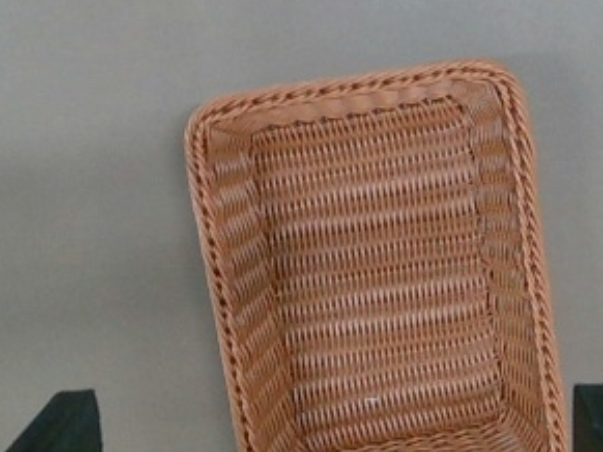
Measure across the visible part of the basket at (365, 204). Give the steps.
Physical size ~ 23.6 cm
Edges: (218, 321), (546, 274)
Size in the image = sqrt((546 - 218)**2 + (321 - 274)**2) = 331 px
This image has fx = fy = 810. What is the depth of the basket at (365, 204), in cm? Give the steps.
Distance = focal length * physical size / size in the image = 810 * 23.6 / 331 = 57.8 cm
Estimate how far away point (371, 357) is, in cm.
62.8
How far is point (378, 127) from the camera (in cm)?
61.5
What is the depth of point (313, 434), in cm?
63.1
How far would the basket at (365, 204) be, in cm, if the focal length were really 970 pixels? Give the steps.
Distance = focal length * physical size / size in the image = 970 * 23.6 / 331 = 69.2 cm
